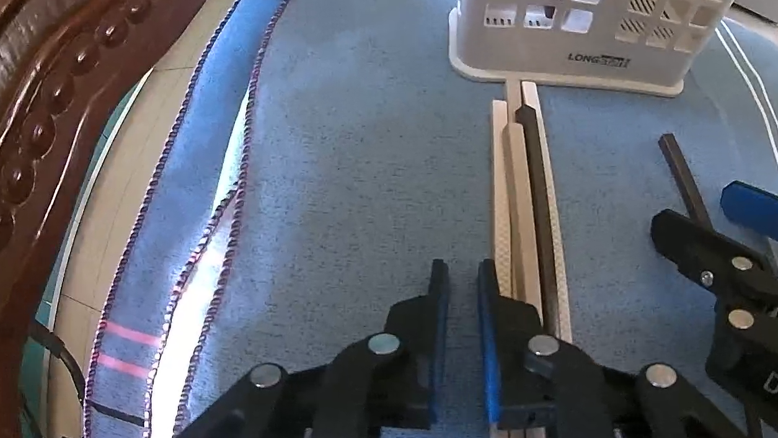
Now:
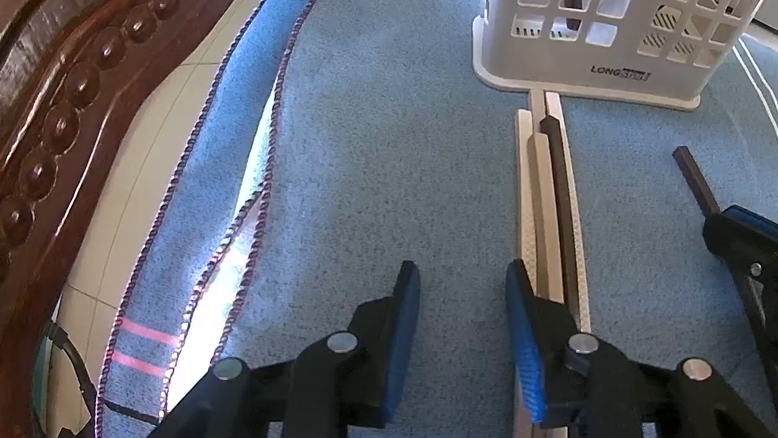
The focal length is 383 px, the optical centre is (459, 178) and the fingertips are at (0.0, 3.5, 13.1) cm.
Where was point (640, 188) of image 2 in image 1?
[620, 178]
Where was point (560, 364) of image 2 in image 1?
[519, 366]
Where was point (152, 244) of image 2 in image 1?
[133, 246]
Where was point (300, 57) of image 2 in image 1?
[274, 55]
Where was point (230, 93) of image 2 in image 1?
[207, 94]
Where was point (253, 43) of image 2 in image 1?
[228, 43]
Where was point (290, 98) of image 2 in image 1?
[264, 97]
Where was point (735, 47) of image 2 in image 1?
[719, 32]
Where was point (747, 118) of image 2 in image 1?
[733, 104]
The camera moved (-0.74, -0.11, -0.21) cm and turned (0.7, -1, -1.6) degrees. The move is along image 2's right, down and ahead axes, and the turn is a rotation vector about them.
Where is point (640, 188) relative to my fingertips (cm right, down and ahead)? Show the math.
In image 1: (620, 178)
Lens distortion: too large to triangulate
Depth ≈ 15.6 cm
Right of the camera ≈ 8.0 cm
Down from the camera ≈ 0.5 cm
Offset = (right, down, depth) − fingertips = (8.0, 0.5, 15.6) − (0.0, 3.5, 13.1) = (8.0, -3.0, 2.5) cm
Between the fingers? no
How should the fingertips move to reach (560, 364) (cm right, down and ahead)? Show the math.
In image 1: (519, 366)
Lens distortion: too large to triangulate
Depth ≈ 7.5 cm
Right of the camera ≈ 2.2 cm
Down from the camera ≈ 4.1 cm
Offset = (right, down, depth) − fingertips = (2.2, 4.1, 7.5) − (0.0, 3.5, 13.1) = (2.2, 0.6, -5.6) cm
Between the fingers? no
